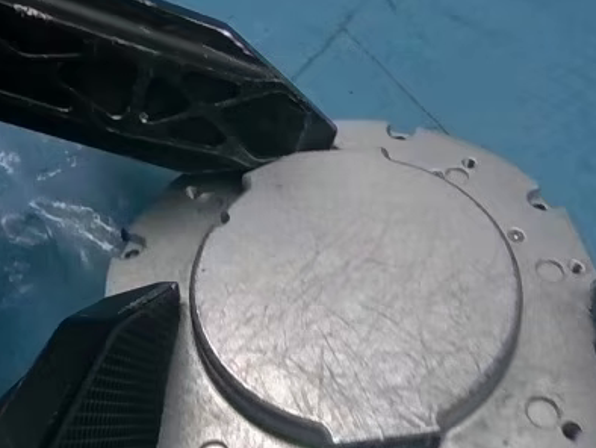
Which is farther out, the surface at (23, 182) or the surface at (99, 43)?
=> The surface at (23, 182).
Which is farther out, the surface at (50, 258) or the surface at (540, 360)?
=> The surface at (50, 258).
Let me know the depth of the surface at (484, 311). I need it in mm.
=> 94 millimetres.
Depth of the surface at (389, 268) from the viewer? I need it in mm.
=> 100 millimetres.
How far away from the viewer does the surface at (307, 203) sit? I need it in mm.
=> 111 millimetres.
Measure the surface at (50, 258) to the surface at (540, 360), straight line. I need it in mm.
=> 128 millimetres.
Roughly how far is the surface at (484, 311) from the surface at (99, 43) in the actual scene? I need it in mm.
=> 79 millimetres.
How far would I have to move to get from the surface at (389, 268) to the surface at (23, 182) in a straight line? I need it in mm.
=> 126 millimetres.
